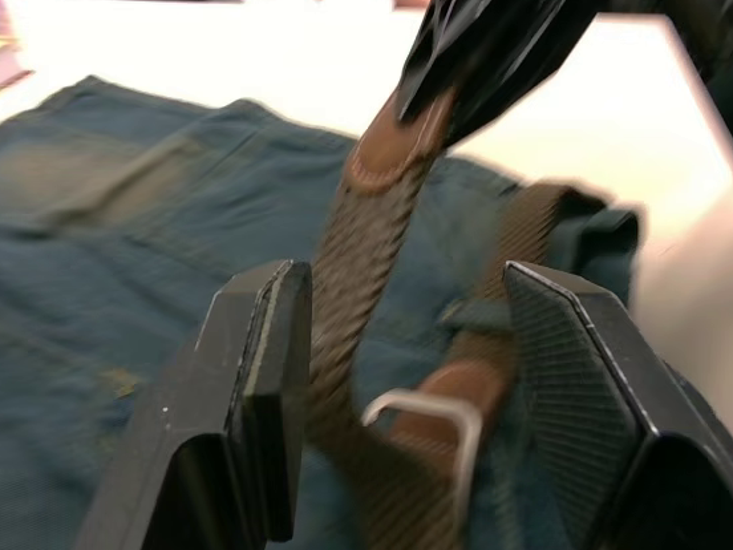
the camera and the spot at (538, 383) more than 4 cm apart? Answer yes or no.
yes
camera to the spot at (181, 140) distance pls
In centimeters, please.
It's roughly 41.1 cm from the lens.
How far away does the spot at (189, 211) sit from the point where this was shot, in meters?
0.335 m.
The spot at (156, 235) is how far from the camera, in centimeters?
It's about 31.5 cm away.
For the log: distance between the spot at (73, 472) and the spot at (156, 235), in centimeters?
The distance is about 15.2 cm.
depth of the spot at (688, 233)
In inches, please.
Its depth is about 11.9 in.
